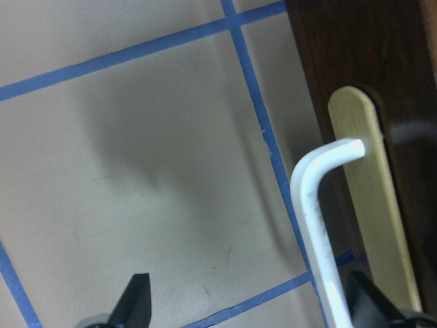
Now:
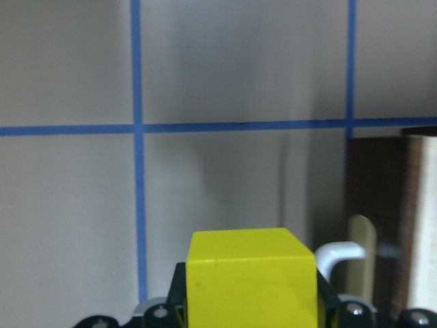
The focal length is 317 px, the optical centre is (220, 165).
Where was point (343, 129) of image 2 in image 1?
[229, 31]
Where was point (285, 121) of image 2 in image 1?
[143, 44]
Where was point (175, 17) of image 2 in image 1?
out of view
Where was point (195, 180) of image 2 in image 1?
[46, 161]
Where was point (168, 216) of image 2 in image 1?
[28, 222]
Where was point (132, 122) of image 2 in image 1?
out of view
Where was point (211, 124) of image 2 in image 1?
[38, 78]
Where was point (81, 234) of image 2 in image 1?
out of view
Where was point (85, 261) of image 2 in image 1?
out of view
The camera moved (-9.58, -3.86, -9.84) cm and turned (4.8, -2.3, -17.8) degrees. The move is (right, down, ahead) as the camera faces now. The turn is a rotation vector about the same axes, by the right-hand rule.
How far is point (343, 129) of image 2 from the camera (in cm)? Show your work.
Same point in image 1: (229, 31)
Lens distortion: small
Corrected for the turn = (229, 31) rotated by (-4.8, 2.3, 17.8) degrees = (277, 71)
Shift in x = 277 - 343 = -66 px
Pixels from centre = 277 - 220 = 57 px
Depth = (focal length · move right - pixels from centre · move ahead) / shift = (317 · (-9.58) - 57 · (-9.84)) / (-66) = (-3036.86 - (-560.88)) / (-66) = -2475.98 / (-66) = 37.5 cm
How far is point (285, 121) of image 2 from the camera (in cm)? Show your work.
Same point in image 1: (143, 44)
Lens distortion: small
Corrected for the turn = (143, 44) rotated by (-4.8, 2.3, 17.8) degrees = (193, 59)
Shift in x = 193 - 285 = -92 px
Pixels from centre = 193 - 220 = -27 px
Depth = (focal length · move right - pixels from centre · move ahead) / shift = (317 · (-9.58) - (-27) · (-9.84)) / (-92) = (-3036.86 - 265.68) / (-92) = -3302.54 / (-92) = 35.9 cm
